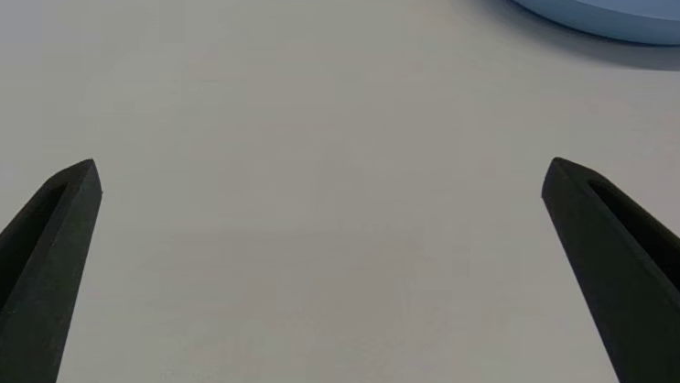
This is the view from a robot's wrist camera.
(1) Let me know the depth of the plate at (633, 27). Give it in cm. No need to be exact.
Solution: It's about 35 cm away.
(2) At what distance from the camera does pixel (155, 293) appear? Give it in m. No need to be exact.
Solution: It's 0.20 m away.
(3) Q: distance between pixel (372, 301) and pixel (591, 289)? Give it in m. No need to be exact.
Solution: Roughly 0.11 m in a straight line.
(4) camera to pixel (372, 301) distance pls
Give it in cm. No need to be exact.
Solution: Approximately 21 cm.
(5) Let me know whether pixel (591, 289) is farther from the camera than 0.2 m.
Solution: No
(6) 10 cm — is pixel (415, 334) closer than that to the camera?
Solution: No
